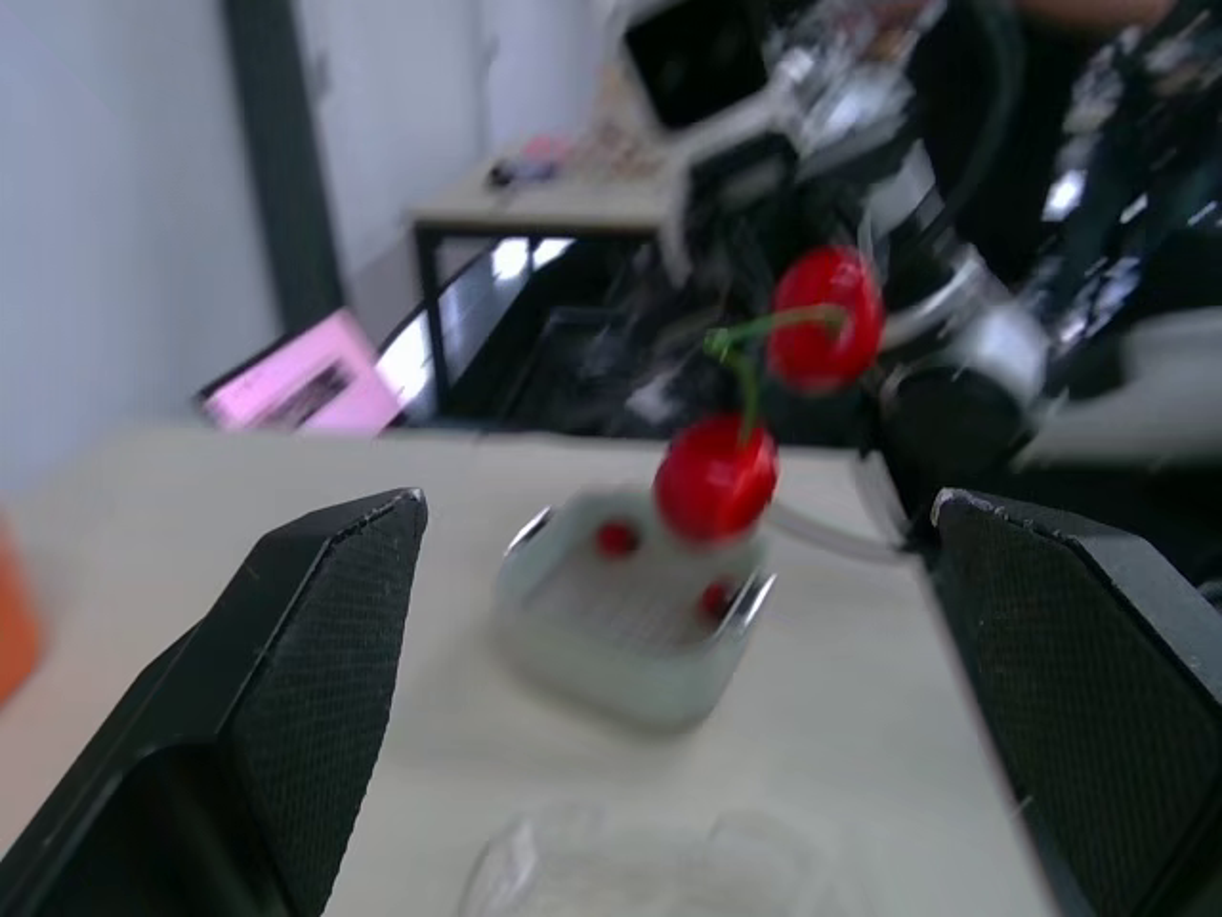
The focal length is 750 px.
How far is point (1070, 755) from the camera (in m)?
0.073
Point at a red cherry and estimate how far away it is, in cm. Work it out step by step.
Position in the image: (812, 358)
Edge pixels: (825, 247), (825, 388)
Apparent size = 388 - 247 = 141 px
Physical size: about 3.6 cm
Distance = focal length * physical size / apparent size = 750 * 3.6 / 141 = 19.1 cm
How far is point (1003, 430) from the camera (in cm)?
36.1
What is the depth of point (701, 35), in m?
0.228
